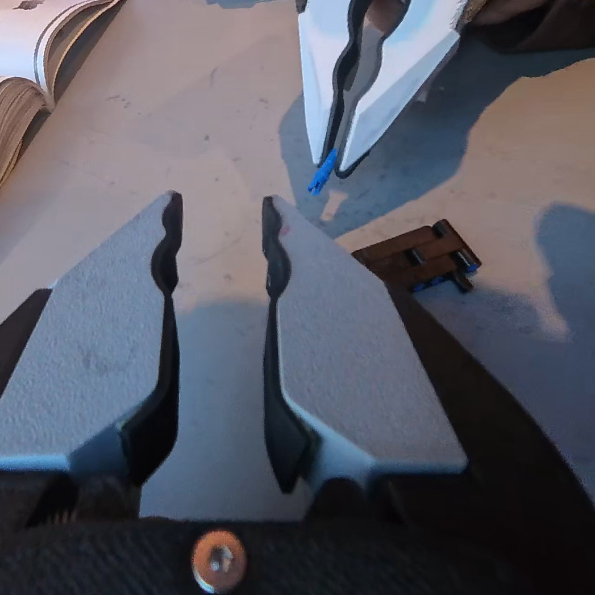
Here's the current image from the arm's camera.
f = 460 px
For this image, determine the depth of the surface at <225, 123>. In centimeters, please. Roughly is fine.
About 24 cm
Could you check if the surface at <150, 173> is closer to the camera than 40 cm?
Yes
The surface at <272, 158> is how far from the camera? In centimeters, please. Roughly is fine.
About 23 cm
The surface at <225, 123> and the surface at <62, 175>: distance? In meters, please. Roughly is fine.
About 0.09 m
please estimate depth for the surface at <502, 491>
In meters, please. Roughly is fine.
About 0.07 m
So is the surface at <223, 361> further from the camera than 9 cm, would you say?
Yes
